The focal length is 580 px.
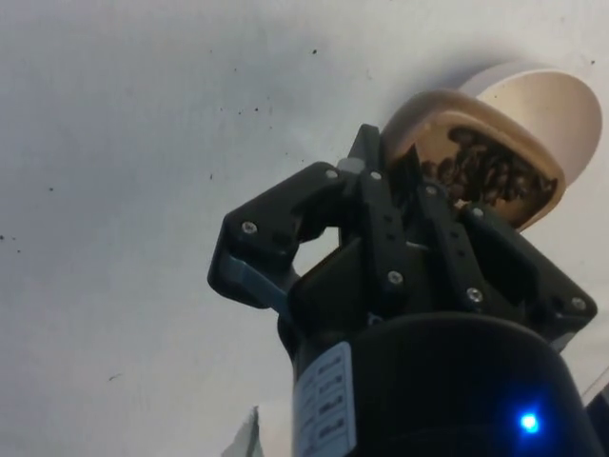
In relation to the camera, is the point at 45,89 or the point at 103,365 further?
the point at 103,365

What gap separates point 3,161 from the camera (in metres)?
0.409

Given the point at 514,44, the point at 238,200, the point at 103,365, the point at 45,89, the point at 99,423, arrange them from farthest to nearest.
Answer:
the point at 99,423 > the point at 103,365 > the point at 238,200 > the point at 514,44 > the point at 45,89

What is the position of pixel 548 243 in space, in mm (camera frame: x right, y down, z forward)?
(223, 4, 539)

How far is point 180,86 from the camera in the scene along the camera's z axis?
394 millimetres

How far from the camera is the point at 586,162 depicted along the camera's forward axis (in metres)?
0.432

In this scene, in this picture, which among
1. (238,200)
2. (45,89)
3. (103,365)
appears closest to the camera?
(45,89)

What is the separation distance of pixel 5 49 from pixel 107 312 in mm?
238

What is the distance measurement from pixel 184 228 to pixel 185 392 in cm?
21.3

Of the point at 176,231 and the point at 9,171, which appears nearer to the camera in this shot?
the point at 9,171

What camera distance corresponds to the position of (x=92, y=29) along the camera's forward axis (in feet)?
1.191

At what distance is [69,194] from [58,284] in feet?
0.304

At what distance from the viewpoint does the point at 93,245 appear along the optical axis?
1.529 ft

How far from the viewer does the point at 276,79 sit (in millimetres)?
401

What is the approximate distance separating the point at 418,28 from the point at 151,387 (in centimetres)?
41.9

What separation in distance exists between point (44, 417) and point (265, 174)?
14.09 inches

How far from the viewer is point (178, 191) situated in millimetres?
446

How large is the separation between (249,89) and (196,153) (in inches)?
2.51

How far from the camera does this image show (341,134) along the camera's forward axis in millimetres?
436

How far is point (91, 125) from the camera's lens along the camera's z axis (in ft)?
1.320

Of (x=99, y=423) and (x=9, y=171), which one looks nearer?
(x=9, y=171)

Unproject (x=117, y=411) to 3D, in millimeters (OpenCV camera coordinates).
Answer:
(-195, 179, 602)

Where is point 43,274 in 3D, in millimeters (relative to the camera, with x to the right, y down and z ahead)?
(-215, 30, 477)
